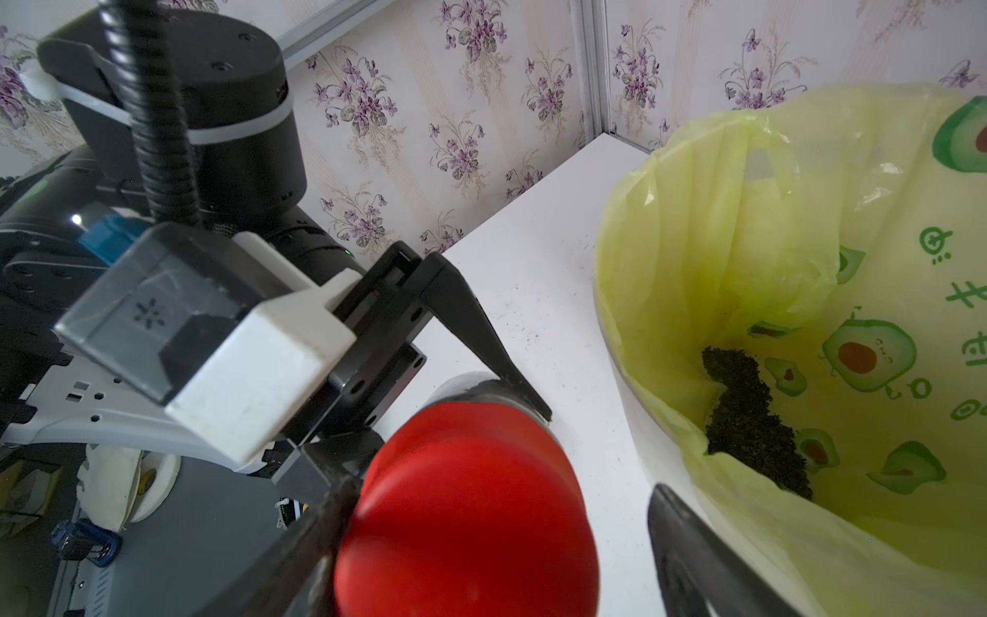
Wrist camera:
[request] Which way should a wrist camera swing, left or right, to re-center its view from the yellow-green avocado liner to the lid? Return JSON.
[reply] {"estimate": "left"}
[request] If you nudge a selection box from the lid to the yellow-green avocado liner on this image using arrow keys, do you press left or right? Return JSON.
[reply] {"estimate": "right"}
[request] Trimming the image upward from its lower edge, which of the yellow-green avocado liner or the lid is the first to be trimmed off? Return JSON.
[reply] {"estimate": "the lid"}
